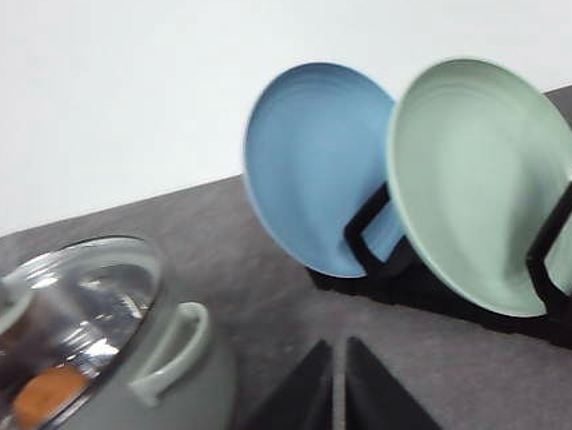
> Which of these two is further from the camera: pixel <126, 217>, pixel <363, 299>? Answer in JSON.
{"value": "pixel <126, 217>"}
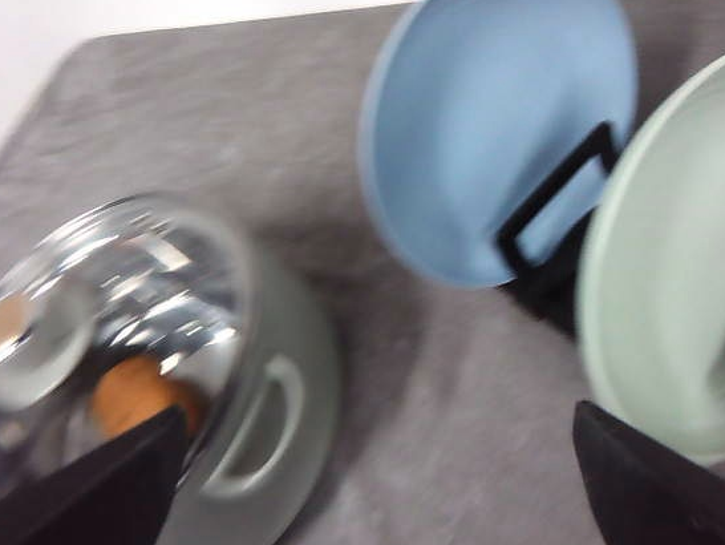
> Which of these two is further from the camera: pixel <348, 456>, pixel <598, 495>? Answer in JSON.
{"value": "pixel <348, 456>"}
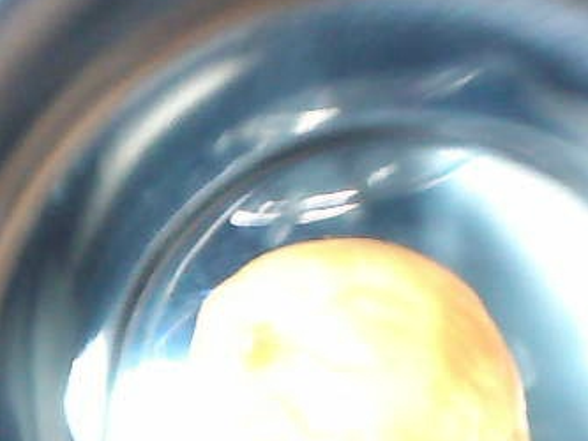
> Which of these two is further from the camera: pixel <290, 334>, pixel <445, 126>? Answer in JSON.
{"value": "pixel <445, 126>"}
